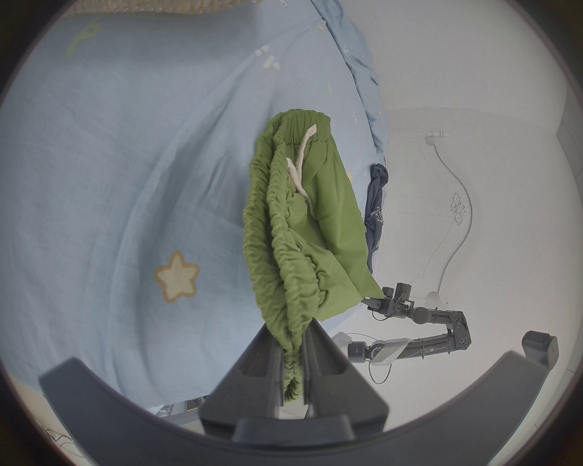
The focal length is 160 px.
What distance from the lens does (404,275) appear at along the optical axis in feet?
2.718

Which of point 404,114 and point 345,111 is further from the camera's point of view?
point 404,114

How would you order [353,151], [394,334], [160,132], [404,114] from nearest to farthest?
[160,132]
[353,151]
[394,334]
[404,114]

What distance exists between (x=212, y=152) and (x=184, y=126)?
0.098 feet

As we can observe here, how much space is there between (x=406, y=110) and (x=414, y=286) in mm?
1728

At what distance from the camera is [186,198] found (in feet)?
0.330

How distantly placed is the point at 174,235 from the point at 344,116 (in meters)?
0.459

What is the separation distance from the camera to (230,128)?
119mm

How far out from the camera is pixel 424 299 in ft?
2.363

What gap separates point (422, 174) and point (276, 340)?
136.3 centimetres

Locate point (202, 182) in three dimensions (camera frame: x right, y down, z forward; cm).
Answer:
(-6.8, -3.9, 10.9)

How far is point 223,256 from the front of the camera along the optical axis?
132mm

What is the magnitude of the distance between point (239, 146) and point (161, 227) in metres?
0.095

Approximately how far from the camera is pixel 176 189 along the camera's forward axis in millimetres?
93

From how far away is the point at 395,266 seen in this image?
87.4 cm

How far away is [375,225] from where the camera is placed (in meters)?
0.571

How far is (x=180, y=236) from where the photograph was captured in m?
0.100

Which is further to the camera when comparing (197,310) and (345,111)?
(345,111)

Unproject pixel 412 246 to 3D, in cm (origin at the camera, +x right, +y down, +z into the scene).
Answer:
(76.1, 8.2, 84.4)

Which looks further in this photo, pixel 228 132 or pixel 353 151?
pixel 353 151

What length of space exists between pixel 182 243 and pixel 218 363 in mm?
128

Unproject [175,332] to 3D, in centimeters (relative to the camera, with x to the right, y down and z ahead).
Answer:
(-9.1, 7.9, 9.4)

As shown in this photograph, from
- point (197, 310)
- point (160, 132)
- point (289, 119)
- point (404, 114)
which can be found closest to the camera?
point (160, 132)
